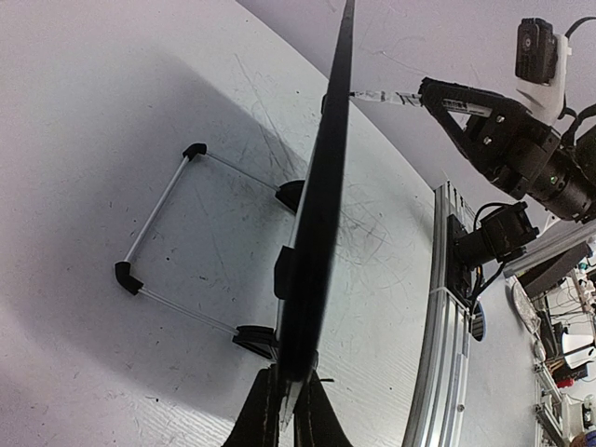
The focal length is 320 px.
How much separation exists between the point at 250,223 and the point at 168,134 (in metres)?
0.120

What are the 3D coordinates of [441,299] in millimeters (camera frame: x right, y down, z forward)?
(228, 122, 429)

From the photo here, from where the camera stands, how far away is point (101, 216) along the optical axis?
211mm

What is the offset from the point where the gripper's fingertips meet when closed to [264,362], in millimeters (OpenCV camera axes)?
(-20, 64, 141)

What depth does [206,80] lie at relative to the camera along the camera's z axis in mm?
360

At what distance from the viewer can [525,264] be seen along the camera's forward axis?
639mm

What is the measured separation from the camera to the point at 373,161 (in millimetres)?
518

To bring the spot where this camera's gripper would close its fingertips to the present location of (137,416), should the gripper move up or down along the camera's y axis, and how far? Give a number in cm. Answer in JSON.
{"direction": "down", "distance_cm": 7.7}

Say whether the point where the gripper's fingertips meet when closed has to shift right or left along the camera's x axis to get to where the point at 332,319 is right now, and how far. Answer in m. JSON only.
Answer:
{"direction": "right", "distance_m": 0.042}

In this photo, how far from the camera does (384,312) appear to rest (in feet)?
1.158

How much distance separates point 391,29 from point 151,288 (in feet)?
1.886

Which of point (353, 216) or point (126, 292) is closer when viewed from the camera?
point (126, 292)

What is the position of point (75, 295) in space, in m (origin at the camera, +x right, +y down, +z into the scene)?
(-0.143, 0.052, 0.175)

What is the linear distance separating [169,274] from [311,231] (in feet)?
0.653

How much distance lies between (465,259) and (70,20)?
27.21 inches

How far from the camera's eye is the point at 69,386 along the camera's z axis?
14.5 centimetres

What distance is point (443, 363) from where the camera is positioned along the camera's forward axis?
35.9 cm

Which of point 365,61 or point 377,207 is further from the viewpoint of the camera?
point 365,61

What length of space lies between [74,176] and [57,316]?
11.0 centimetres

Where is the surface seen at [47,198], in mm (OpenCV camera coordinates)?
(-180, -14, 189)

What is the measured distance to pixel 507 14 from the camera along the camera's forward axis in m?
0.394

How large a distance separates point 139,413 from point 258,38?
0.557m

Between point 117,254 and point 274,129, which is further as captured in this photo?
point 274,129

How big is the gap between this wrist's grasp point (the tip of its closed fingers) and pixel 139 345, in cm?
14.3

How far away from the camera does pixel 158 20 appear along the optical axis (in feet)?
1.194

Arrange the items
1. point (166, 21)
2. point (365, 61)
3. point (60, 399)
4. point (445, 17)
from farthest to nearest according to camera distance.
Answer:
point (365, 61), point (445, 17), point (166, 21), point (60, 399)

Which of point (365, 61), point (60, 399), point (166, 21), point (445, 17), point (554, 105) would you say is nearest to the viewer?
point (60, 399)
